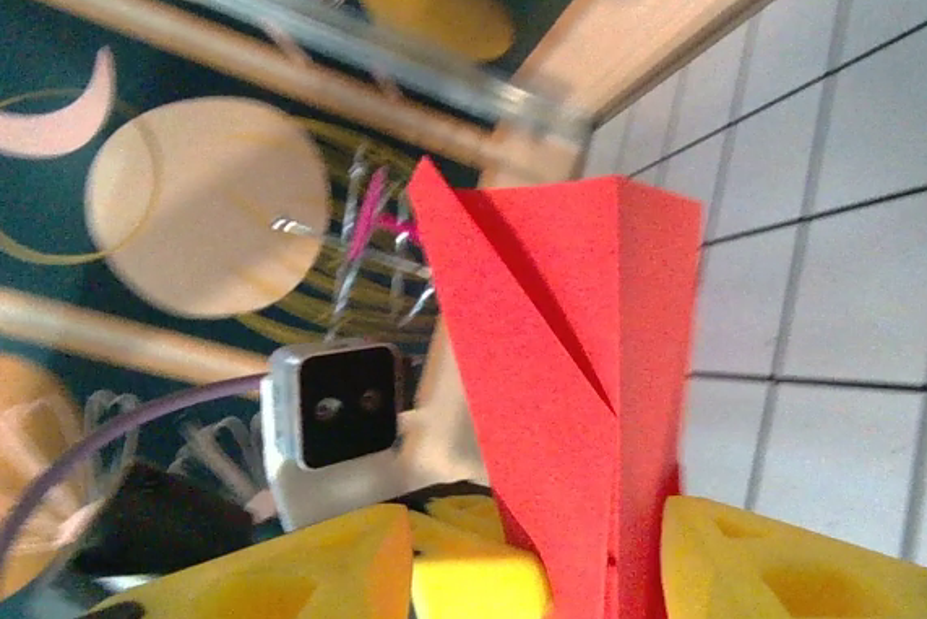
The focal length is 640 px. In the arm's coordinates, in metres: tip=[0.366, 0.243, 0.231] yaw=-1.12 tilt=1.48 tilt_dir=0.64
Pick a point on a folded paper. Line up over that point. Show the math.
Folded paper: pixel (552, 341)
Spot straight below the gripper: right of the picture
Error right in the picture ≈ -0.022 m
Error up in the picture ≈ 0.073 m
Picture right, in the arm's axes = (cos(yaw), sin(yaw)) = (cos(-1.12), sin(-1.12)) = (0.436, -0.900)
Picture up, in the arm's axes = (-sin(yaw), cos(yaw)) = (0.900, 0.436)
Move = error right · picture right + error up · picture up = -0.022 · (0.436, -0.900) + 0.073 · (0.900, 0.436) = (0.056, 0.052) m
Goal = tip + move = (0.366, 0.243) + (0.056, 0.052) = (0.422, 0.295) m
Length of the move = √(0.056² + 0.052²) = 0.076 m
Lined up already (within 0.02 m)? 0.076 ≥ 0.02, so no
